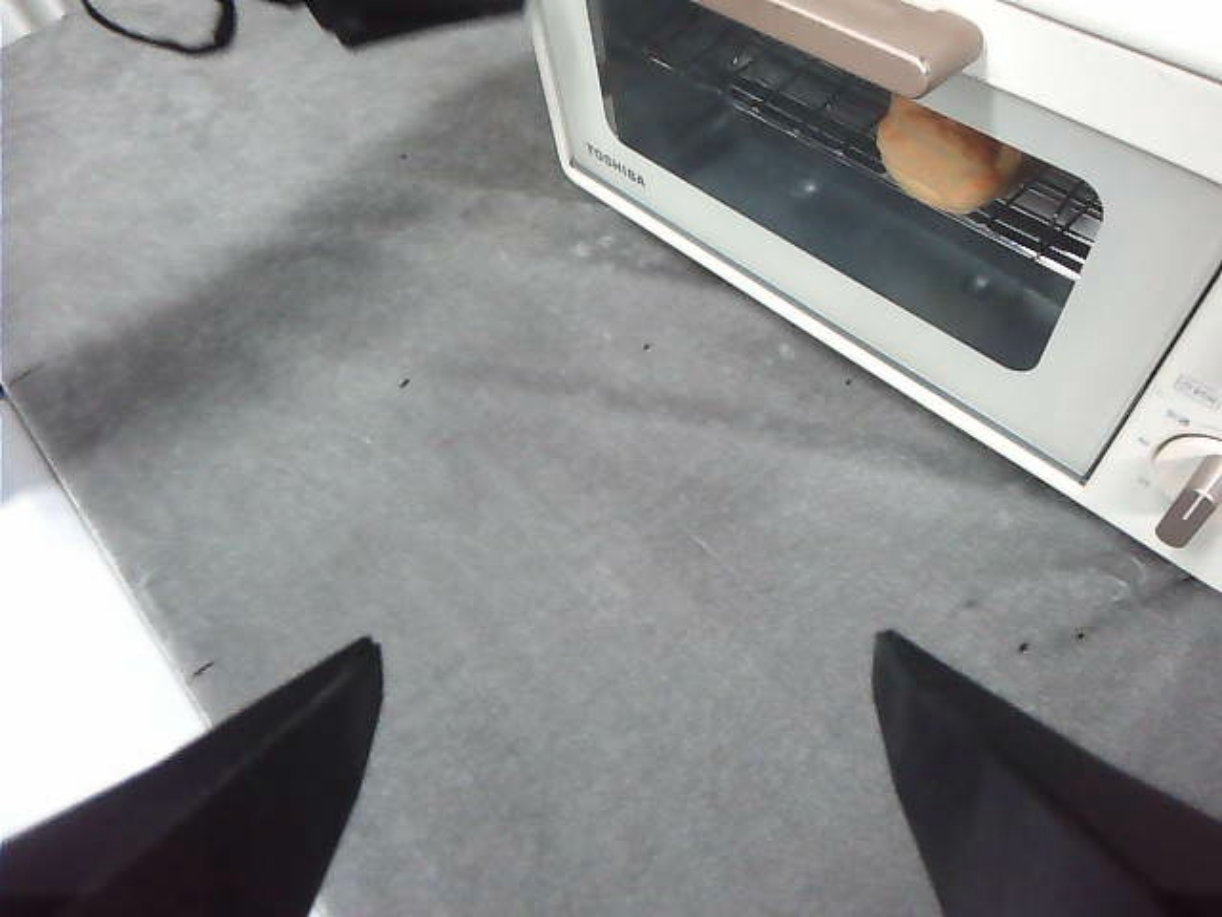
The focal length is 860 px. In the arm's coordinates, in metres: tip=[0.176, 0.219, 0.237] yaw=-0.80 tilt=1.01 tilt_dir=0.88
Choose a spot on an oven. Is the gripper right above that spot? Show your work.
Oven: at (1020, 277)
Going straight down, the gripper lands at: (722, 910)
Error right in the picture ≈ 0.154 m
Error up in the picture ≈ 0.256 m
Picture right, in the arm's axes = (cos(yaw), sin(yaw)) = (cos(-0.80), sin(-0.80)) = (0.697, -0.717)
Picture up, in the arm's axes = (-sin(yaw), cos(yaw)) = (0.717, 0.697)
Move = error right · picture right + error up · picture up = 0.154 · (0.697, -0.717) + 0.256 · (0.717, 0.697) = (0.291, 0.068) m
Target = tip + move = (0.176, 0.219) + (0.291, 0.068) = (0.467, 0.287) m
Distance to move = √(0.291² + 0.068²) = 0.299 m
Lined up (within 0.02 m)? 0.299 ≥ 0.02, so no
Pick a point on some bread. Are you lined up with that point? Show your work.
Bread: at (951, 167)
Going straight down, the gripper lands at: (722, 910)
Error right in the picture ≈ 0.099 m
Error up in the picture ≈ 0.209 m
Picture right, in the arm's axes = (cos(yaw), sin(yaw)) = (cos(-0.80), sin(-0.80)) = (0.697, -0.717)
Picture up, in the arm's axes = (-sin(yaw), cos(yaw)) = (0.717, 0.697)
Move = error right · picture right + error up · picture up = 0.099 · (0.697, -0.717) + 0.209 · (0.717, 0.697) = (0.219, 0.075) m
Target = tip + move = (0.176, 0.219) + (0.219, 0.075) = (0.395, 0.294) m
Distance to move = √(0.219² + 0.075²) = 0.231 m
Lined up (within 0.02 m)? 0.231 ≥ 0.02, so no
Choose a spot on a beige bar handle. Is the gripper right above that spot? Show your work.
Beige bar handle: at (902, 46)
Going straight down, the gripper lands at: (722, 910)
Error right in the picture ≈ 0.068 m
Error up in the picture ≈ 0.169 m
Picture right, in the arm's axes = (cos(yaw), sin(yaw)) = (cos(-0.80), sin(-0.80)) = (0.697, -0.717)
Picture up, in the arm's axes = (-sin(yaw), cos(yaw)) = (0.717, 0.697)
Move = error right · picture right + error up · picture up = 0.068 · (0.697, -0.717) + 0.169 · (0.717, 0.697) = (0.169, 0.069) m
Target = tip + move = (0.176, 0.219) + (0.169, 0.069) = (0.345, 0.288) m
Distance to move = √(0.169² + 0.069²) = 0.183 m
Lined up (within 0.02 m)? 0.183 ≥ 0.02, so no
